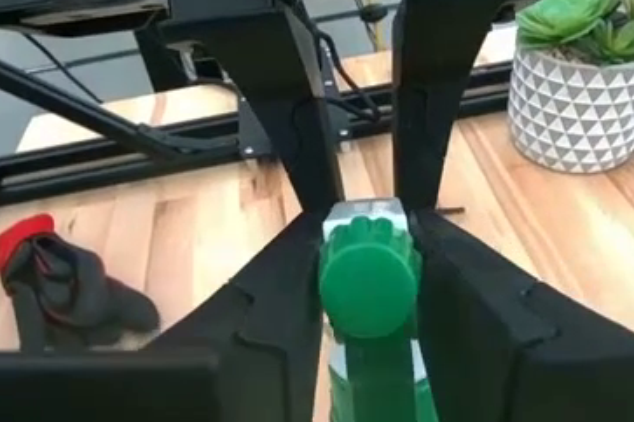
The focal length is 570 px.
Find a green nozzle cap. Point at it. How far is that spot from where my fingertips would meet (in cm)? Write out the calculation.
Where the fingertips would meet: at (370, 234), depth ≈ 10.9 cm
Green nozzle cap: at (372, 258), depth ≈ 8.1 cm
Ahead = object depth - fingertip depth = 8.1 - 10.9 = -2.8 cm
Right of the fingertips ≈ -0.2 cm
Down from the fingertips ≈ -0.1 cm
Straight-line distance = sqrt(ahead^2 + right^2 + down^2) = sqrt((-2.8)^2 + (-0.2)^2 + (-0.1)^2) = 2.8 cm
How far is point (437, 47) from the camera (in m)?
0.13
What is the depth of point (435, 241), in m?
0.09
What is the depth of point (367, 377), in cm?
8.9
